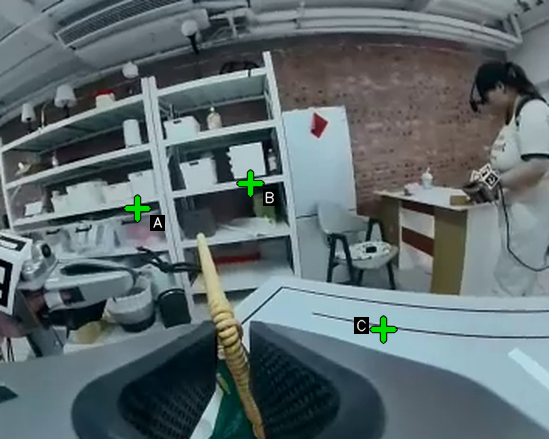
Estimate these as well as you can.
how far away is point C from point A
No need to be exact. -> 2.3 m
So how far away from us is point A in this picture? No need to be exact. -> 2.0 m
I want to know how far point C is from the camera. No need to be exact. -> 0.4 m
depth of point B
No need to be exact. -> 1.8 m
